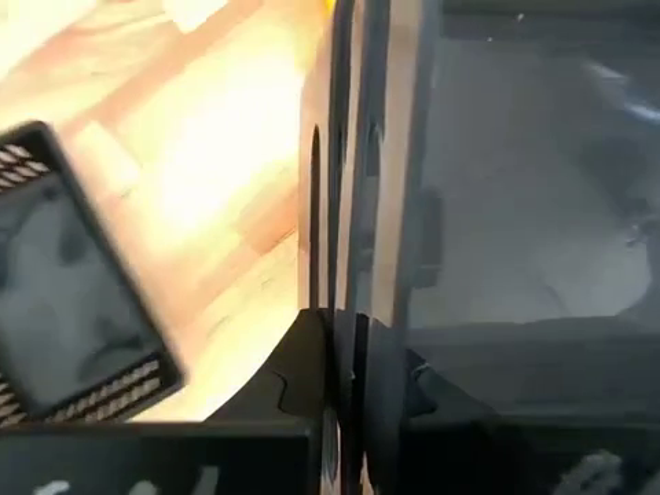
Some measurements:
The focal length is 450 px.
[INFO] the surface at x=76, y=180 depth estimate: 25.5 cm
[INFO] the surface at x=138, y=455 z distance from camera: 3.3 cm
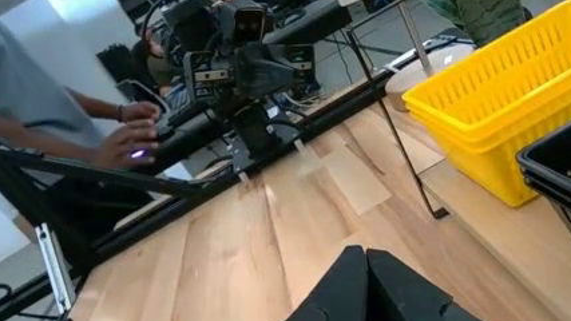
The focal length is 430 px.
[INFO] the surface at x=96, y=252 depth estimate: 76.8 cm
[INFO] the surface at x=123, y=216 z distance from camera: 89.2 cm
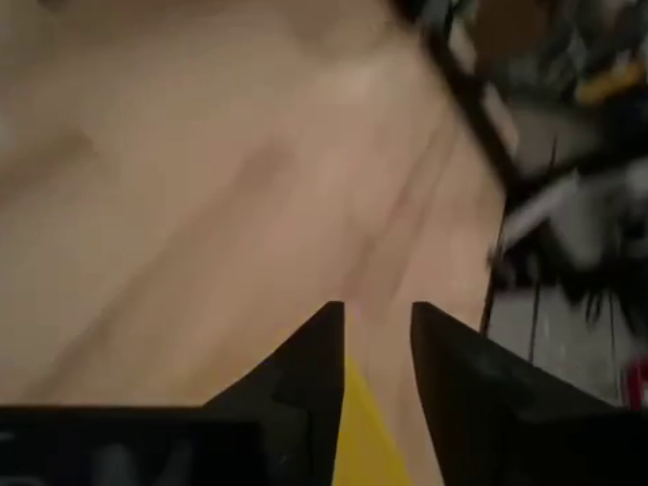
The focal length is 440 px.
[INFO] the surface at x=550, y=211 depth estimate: 73.4 cm
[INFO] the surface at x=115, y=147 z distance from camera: 27.3 cm
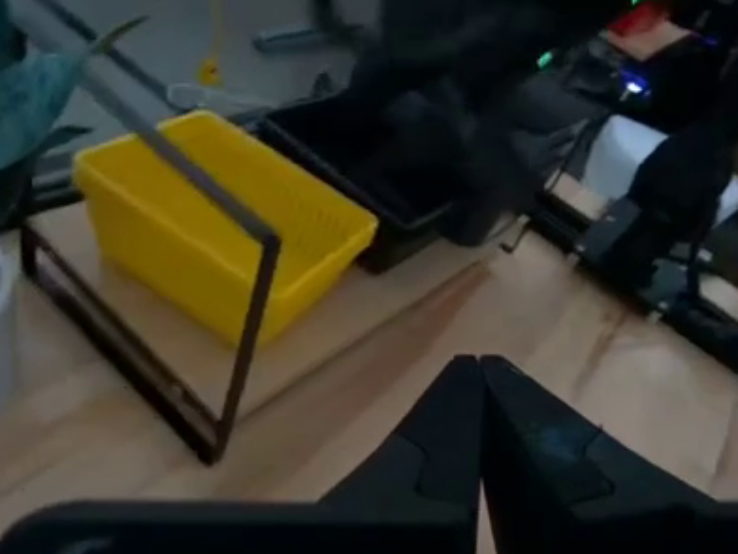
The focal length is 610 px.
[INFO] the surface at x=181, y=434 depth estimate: 38.8 cm
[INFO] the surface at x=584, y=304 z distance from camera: 64.1 cm
